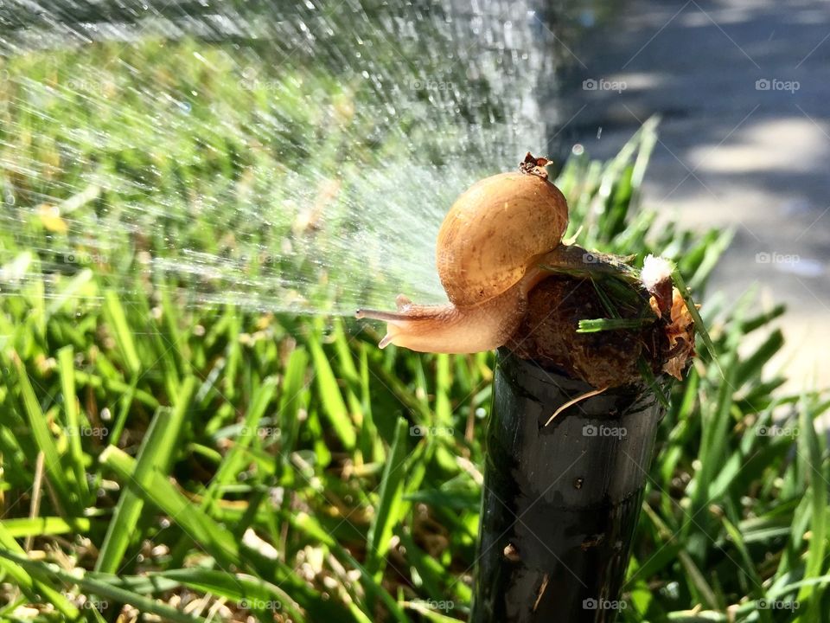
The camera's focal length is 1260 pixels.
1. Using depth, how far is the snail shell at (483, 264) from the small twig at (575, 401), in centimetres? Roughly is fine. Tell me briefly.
Just about 2 centimetres.
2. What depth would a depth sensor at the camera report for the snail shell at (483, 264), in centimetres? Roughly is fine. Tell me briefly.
Maybe 15 centimetres.
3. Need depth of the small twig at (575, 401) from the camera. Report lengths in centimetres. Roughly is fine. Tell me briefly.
Maybe 16 centimetres.
